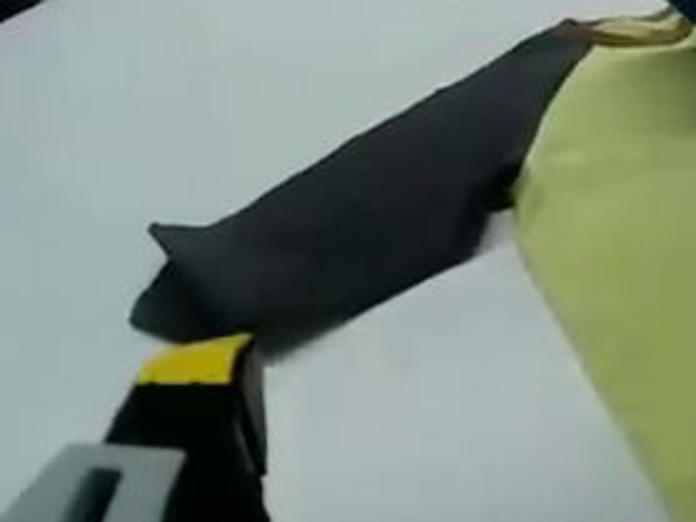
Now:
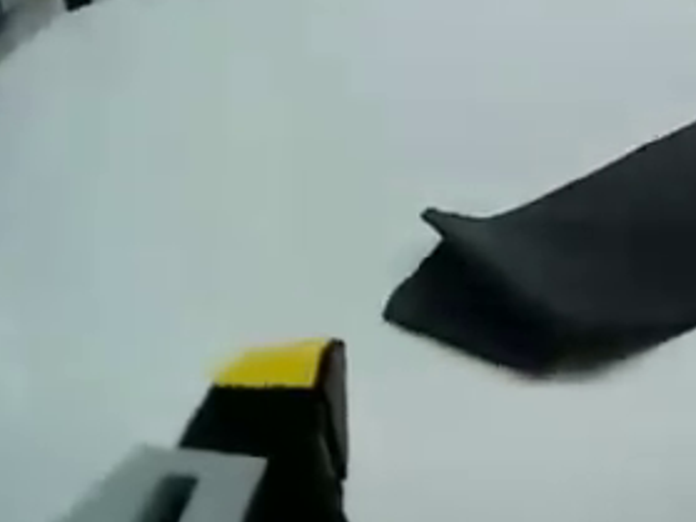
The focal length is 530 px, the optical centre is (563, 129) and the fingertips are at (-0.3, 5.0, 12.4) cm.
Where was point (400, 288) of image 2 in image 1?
[141, 297]
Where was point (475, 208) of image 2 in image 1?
[196, 217]
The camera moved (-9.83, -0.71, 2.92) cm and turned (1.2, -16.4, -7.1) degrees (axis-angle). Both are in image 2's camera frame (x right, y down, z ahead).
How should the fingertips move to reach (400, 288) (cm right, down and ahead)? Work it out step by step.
Match in image 1: (141, 297)
Lens distortion: too large to triangulate
Estimated depth ≈ 25.5 cm
Right of the camera ≈ -8.4 cm
Down from the camera ≈ 8.2 cm
From the fingertips = (right, down, depth) - fingertips = (-8.4, 8.2, 25.5) - (-0.3, 5.0, 12.4) = (-8.1, 3.2, 13.1) cm
Would closing now pinch that exact spot? no
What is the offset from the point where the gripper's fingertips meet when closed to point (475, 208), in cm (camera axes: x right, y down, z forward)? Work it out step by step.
Match in image 1: (196, 217)
Lens distortion: too large to triangulate
Estimated depth ≈ 30.7 cm
Right of the camera ≈ -5.2 cm
Down from the camera ≈ 4.7 cm
From the fingertips = (right, down, depth) - fingertips = (-5.2, 4.7, 30.7) - (-0.3, 5.0, 12.4) = (-4.9, -0.3, 18.3) cm
Would closing now pinch that exact spot? no
